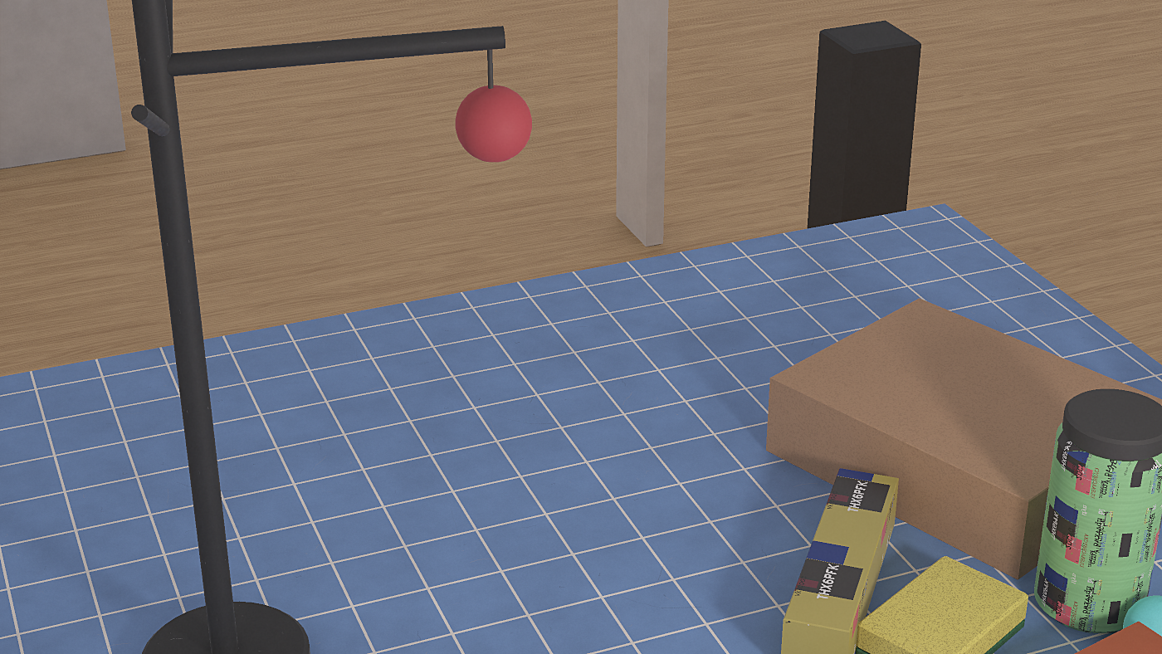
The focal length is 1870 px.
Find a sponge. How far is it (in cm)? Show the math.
Position in the image: (944, 614)
Opposite edges: (881, 605), (1027, 605)
Apparent size = 1027 − 881 = 146 px
Actual size ≈ 9.5 cm
Depth = focal length × actual size ÷ apparent size = 1870 × 9.5 ÷ 146 = 121.7 cm
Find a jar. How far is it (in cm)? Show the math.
Position in the image: (1101, 510)
Opposite edges: (1086, 632), (1121, 390)
Apparent size = √((1121 − 1086)² + (632 − 390)²) = 245 px
Actual size ≈ 15.9 cm
Depth = focal length × actual size ÷ apparent size = 1870 × 15.9 ÷ 245 = 121.4 cm
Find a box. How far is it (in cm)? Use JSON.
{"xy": [937, 425], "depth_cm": 132.4}
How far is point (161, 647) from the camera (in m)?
1.188
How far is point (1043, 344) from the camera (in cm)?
155.8
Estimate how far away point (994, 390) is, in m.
1.366
